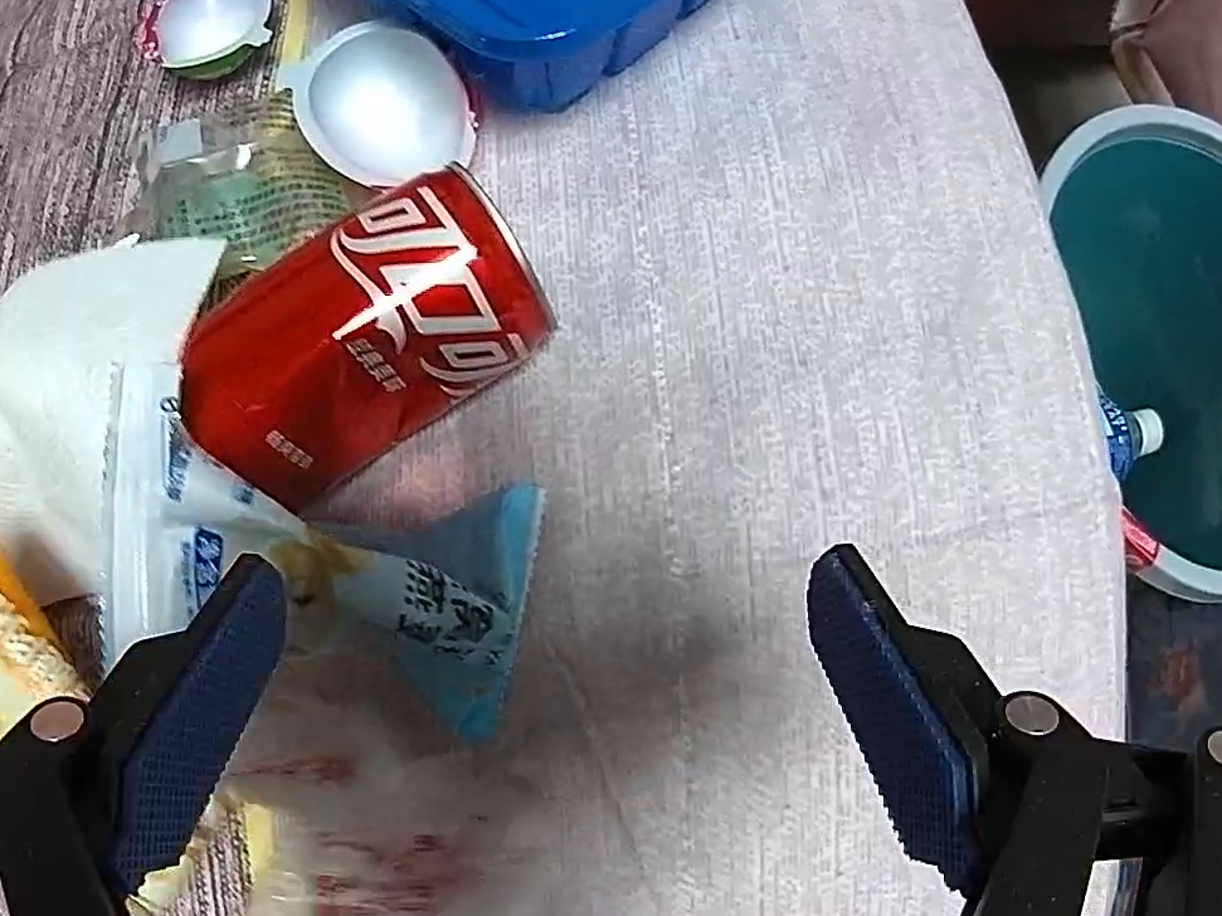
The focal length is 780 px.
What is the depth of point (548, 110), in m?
0.241
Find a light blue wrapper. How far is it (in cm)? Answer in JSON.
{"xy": [456, 603], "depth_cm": 17.5}
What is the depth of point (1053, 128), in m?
0.729
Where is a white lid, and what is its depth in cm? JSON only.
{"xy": [385, 97], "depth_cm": 23.6}
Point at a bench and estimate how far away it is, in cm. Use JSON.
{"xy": [746, 149], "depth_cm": 23.3}
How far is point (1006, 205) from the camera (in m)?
0.215
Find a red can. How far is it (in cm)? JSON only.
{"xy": [370, 352], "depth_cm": 17.7}
